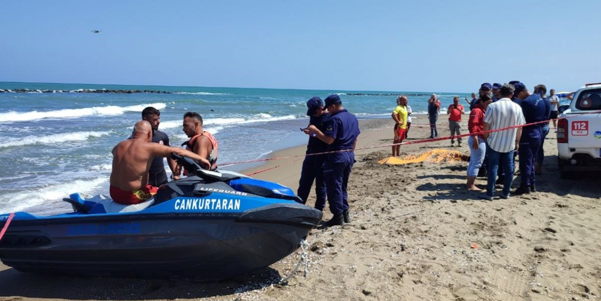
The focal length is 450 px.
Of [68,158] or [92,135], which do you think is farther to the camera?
[92,135]

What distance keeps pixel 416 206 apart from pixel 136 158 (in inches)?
152

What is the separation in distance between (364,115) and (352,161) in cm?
3267

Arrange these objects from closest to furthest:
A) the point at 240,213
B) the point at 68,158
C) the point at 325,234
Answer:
the point at 240,213 < the point at 325,234 < the point at 68,158

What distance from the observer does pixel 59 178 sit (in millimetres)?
9232

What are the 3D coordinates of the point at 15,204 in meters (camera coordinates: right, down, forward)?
(-4.61, 0.87, 7.29)

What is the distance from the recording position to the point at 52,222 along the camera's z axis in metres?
3.99

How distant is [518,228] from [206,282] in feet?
12.2

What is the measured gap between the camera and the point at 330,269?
422 cm

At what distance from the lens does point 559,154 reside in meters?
7.33

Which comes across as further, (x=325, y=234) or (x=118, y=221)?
(x=325, y=234)

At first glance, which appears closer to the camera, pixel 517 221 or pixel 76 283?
pixel 76 283

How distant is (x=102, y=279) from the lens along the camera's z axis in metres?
4.29

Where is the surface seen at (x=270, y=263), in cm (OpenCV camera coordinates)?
(-27, 101, 402)

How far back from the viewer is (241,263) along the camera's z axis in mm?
3883

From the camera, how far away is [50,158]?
456 inches

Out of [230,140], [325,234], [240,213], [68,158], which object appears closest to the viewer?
[240,213]

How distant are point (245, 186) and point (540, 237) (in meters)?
3.49

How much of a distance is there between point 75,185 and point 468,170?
713cm

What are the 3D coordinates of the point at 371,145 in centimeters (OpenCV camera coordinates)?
(241, -18, 1515)

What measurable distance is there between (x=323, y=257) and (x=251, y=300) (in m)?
1.04

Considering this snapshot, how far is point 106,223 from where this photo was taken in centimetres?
383

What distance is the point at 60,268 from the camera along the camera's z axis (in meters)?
4.19
